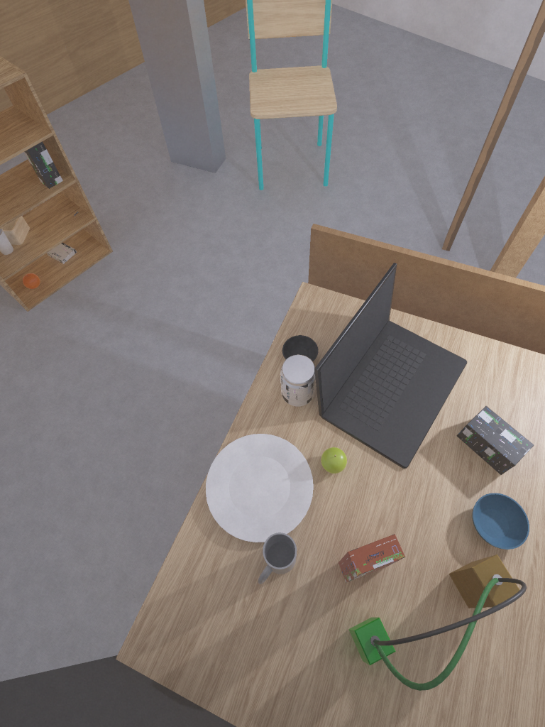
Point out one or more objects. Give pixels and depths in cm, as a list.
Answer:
- mug [278, 555]: 96.0 cm
- bowl [300, 347]: 121.8 cm

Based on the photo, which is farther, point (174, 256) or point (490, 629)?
point (174, 256)

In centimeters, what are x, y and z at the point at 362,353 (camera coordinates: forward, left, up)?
(116.4, -23.7, 2.7)

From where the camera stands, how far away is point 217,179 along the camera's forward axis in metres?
2.684

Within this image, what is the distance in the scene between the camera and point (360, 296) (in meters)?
1.421

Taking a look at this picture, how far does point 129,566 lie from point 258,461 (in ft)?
2.986

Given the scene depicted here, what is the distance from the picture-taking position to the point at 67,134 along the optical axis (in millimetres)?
2961

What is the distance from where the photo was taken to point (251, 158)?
9.084ft

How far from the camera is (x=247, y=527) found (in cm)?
98.4

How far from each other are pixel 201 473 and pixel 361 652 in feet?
3.516

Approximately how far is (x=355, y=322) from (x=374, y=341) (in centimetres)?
22.9

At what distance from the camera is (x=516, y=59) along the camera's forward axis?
3.100 meters

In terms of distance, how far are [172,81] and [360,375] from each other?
2.025 meters

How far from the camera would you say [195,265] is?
2.347 m

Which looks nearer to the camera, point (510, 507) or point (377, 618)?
point (377, 618)

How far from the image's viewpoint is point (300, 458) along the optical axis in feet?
3.450

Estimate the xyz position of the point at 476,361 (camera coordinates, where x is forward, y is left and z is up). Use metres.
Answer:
(1.183, -0.544, 0.007)

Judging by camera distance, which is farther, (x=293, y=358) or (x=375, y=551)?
(x=293, y=358)
